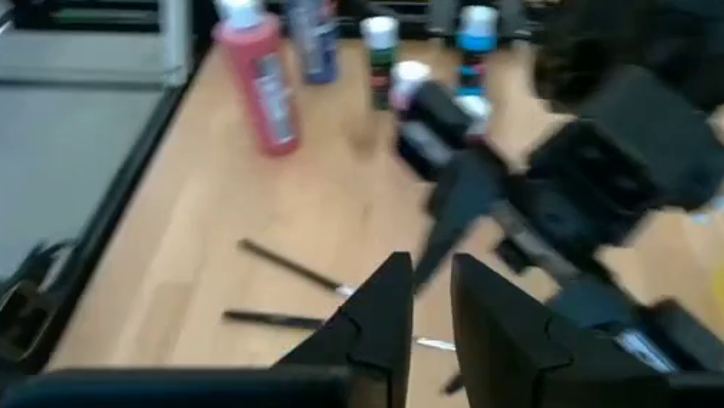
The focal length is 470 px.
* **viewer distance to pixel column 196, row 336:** 37.6 cm.
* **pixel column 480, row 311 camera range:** 8.1 cm.
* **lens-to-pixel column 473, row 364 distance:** 8.6 cm.
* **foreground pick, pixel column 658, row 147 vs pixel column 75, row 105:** Pixel column 658, row 147.
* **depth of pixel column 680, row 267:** 38.1 cm.
